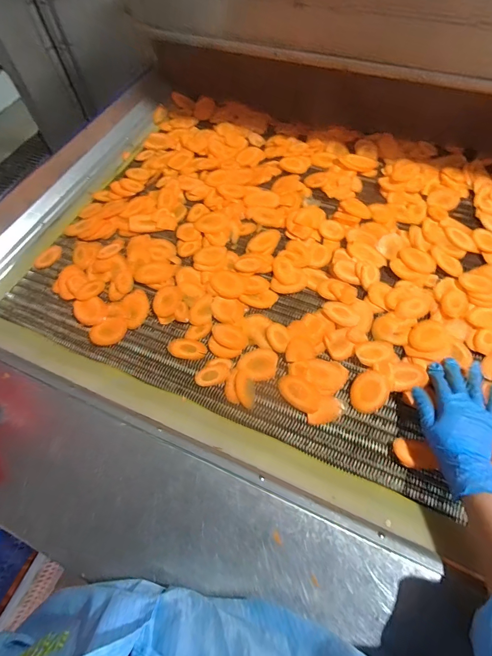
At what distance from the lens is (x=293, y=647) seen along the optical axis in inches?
12.09

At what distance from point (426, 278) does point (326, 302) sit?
0.193m

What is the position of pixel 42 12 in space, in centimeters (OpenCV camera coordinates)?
(-54.8, -85.0, 94.9)

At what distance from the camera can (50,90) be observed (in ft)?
4.296

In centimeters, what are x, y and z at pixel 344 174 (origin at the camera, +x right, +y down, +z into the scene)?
(22.7, -35.4, 81.1)

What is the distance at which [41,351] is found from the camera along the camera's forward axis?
583 millimetres

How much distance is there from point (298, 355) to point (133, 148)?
69.0 cm

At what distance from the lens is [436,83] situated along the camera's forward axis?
0.736 metres

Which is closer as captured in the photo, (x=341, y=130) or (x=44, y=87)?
(x=341, y=130)

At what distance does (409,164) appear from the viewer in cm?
80.7

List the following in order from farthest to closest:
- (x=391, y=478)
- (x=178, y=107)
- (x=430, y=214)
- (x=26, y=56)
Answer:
(x=26, y=56) → (x=178, y=107) → (x=430, y=214) → (x=391, y=478)

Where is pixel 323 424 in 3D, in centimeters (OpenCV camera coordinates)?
(12.1, 15.0, 54.9)

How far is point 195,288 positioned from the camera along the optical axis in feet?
2.201

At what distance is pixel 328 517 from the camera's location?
0.449 m

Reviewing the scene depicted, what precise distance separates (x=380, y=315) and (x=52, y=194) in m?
0.728

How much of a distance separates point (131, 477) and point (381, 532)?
331mm

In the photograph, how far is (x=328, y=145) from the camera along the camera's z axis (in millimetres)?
863

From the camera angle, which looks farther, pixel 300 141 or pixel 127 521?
pixel 300 141

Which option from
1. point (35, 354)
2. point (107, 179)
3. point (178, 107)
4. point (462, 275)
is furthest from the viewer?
point (178, 107)

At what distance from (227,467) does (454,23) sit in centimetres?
87.7

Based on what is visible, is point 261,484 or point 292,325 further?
point 292,325

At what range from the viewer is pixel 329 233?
72.0 cm

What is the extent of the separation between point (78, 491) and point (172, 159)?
0.746m
